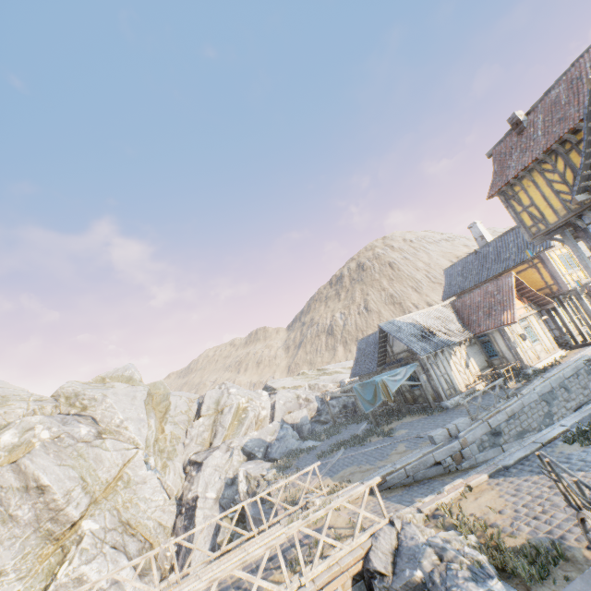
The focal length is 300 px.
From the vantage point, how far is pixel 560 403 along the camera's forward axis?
15680mm

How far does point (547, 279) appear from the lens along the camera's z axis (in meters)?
21.3

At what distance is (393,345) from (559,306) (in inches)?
524

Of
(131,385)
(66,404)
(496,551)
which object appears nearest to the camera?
(496,551)

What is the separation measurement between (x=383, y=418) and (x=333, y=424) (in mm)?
6988

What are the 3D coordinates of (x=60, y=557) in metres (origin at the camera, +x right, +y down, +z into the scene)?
(-13.21, 14.71, 16.61)

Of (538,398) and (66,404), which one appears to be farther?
(66,404)

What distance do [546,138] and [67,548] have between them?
3249 cm

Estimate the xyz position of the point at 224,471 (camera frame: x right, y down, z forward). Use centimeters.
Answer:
(-531, 1322, 2220)

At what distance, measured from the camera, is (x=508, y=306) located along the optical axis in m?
19.3

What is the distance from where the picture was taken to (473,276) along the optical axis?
86.4ft

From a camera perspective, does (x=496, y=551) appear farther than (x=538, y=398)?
No

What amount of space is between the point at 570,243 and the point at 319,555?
16639 millimetres

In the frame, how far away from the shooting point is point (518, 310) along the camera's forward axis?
66.6 ft

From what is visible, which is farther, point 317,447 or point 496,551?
point 317,447

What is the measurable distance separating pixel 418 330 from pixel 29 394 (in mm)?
31843

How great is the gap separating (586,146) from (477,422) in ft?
37.7

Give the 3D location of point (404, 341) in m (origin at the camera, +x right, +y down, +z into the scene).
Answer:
(7.42, 3.10, 20.05)

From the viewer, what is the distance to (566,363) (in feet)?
57.6

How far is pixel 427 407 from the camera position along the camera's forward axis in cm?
1939

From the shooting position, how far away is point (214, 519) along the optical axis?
10.2 m

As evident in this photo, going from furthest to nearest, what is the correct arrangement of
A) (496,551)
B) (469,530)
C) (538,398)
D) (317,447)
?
(317,447) → (538,398) → (469,530) → (496,551)

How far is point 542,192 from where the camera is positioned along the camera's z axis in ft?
45.1
